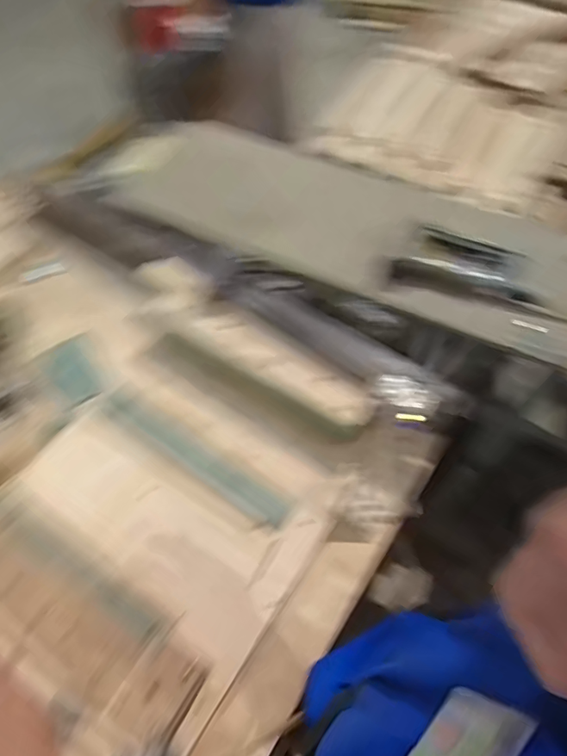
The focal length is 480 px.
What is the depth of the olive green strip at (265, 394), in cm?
76.9
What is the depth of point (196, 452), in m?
0.731
